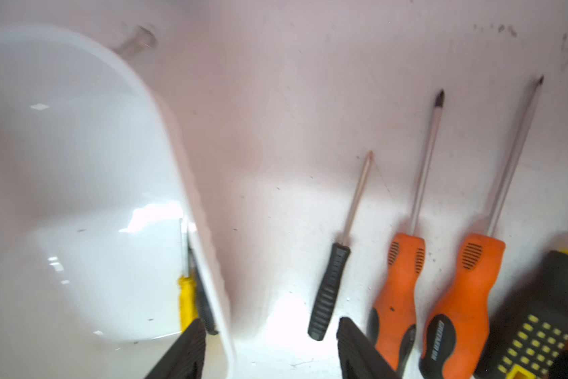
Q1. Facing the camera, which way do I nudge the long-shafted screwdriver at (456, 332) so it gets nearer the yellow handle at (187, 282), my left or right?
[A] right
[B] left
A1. [A]

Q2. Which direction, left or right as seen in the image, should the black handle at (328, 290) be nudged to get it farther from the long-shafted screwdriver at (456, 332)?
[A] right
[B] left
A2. [B]

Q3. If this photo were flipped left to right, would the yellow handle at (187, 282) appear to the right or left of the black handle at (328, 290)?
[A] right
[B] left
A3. [A]

